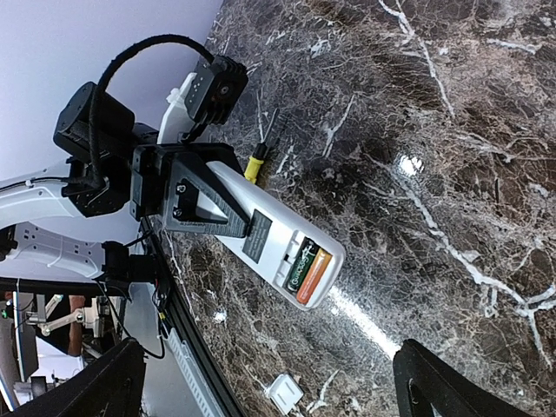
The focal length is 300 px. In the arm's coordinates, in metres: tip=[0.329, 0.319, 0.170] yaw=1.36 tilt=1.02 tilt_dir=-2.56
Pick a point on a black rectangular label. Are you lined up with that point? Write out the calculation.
Black rectangular label: at (259, 229)
Where the gripper would land if it went straight down: (430, 303)
Error right in the picture ~ -0.080 m
Error up in the picture ~ 0.059 m
Picture right, in the arm's axes = (cos(yaw), sin(yaw)) = (cos(1.36), sin(1.36)) = (0.209, 0.978)
Picture up, in the arm's axes = (-sin(yaw), cos(yaw)) = (-0.978, 0.209)
Move = error right * picture right + error up * picture up = -0.080 * (0.209, 0.978) + 0.059 * (-0.978, 0.209) = (-0.074, -0.066) m
New position = tip + move = (0.329, 0.319) + (-0.074, -0.066) = (0.255, 0.253) m
Distance to move = sqrt((-0.074)**2 + (-0.066)**2) = 0.099 m
Lined up (within 0.02 m)? 0.099 >= 0.02, so no
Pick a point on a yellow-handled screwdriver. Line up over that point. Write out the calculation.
Yellow-handled screwdriver: at (263, 148)
Where the gripper would land if it went straight down: (430, 303)
Error right in the picture ~ -0.185 m
Error up in the picture ~ 0.176 m
Picture right, in the arm's axes = (cos(yaw), sin(yaw)) = (cos(1.36), sin(1.36)) = (0.209, 0.978)
Picture up, in the arm's axes = (-sin(yaw), cos(yaw)) = (-0.978, 0.209)
Move = error right * picture right + error up * picture up = -0.185 * (0.209, 0.978) + 0.176 * (-0.978, 0.209) = (-0.211, -0.144) m
New position = tip + move = (0.329, 0.319) + (-0.211, -0.144) = (0.118, 0.175) m
Distance to move = sqrt((-0.211)**2 + (-0.144)**2) = 0.255 m
Lined up before moving (within 0.02 m)? 0.255 >= 0.02, so no
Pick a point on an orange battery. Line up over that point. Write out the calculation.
Orange battery: at (323, 258)
Where the gripper would land if it went straight down: (430, 303)
Error right in the picture ~ -0.038 m
Error up in the picture ~ 0.038 m
Picture right, in the arm's axes = (cos(yaw), sin(yaw)) = (cos(1.36), sin(1.36)) = (0.209, 0.978)
Picture up, in the arm's axes = (-sin(yaw), cos(yaw)) = (-0.978, 0.209)
Move = error right * picture right + error up * picture up = -0.038 * (0.209, 0.978) + 0.038 * (-0.978, 0.209) = (-0.045, -0.029) m
New position = tip + move = (0.329, 0.319) + (-0.045, -0.029) = (0.284, 0.290) m
Distance to move = sqrt((-0.045)**2 + (-0.029)**2) = 0.054 m
Lined up before moving (within 0.02 m)? 0.054 >= 0.02, so no
